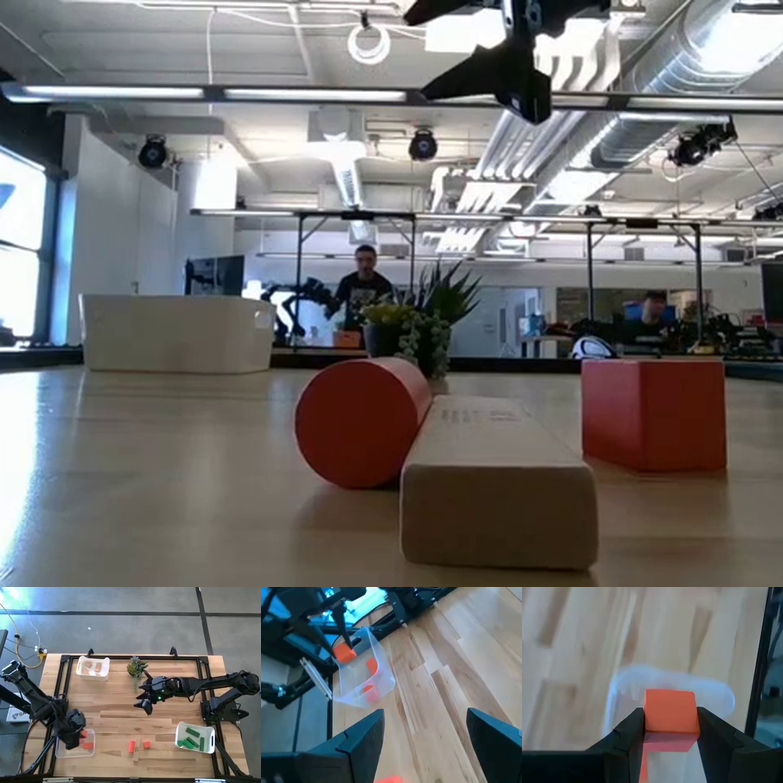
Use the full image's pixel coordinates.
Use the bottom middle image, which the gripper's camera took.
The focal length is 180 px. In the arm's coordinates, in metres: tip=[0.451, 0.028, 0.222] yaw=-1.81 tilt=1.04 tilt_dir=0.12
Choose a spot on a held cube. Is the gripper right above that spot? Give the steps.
Held cube: pixel (346, 653)
Where the gripper would land: (492, 766)
Error right in the picture ≈ -0.195 m
Error up in the picture ≈ 0.194 m
Picture right, in the arm's axes = (cos(yaw), sin(yaw)) = (cos(-1.81), sin(-1.81)) = (-0.237, -0.972)
Picture up, in the arm's axes = (-sin(yaw), cos(yaw)) = (0.972, -0.237)
Move = error right × picture right + error up × picture up = -0.195 × (-0.237, -0.972) + 0.194 × (0.972, -0.237) = (0.235, 0.144) m
Target = tip + move = (0.451, 0.028) + (0.235, 0.144) = (0.686, 0.172) m
Distance to move = √(0.235² + 0.144²) = 0.276 m
Lined up (within 0.02 m)? 0.276 ≥ 0.02, so no
